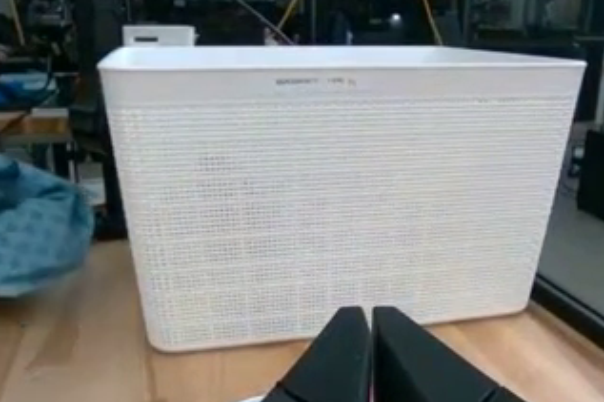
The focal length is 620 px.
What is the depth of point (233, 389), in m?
0.439
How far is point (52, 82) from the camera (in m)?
1.770
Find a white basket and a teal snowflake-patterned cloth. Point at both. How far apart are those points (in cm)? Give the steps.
White basket: pixel (340, 170), depth ≈ 45.1 cm
Teal snowflake-patterned cloth: pixel (2, 218), depth ≈ 56.8 cm
Gap across the image ≈ 30.7 cm
Depth gap = 56.8 - 45.1 = 11.7 cm
Total distance = √(gap across the image² + depth gap²) = √(30.7² + 11.7²) = 32.9 cm
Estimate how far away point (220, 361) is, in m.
0.476
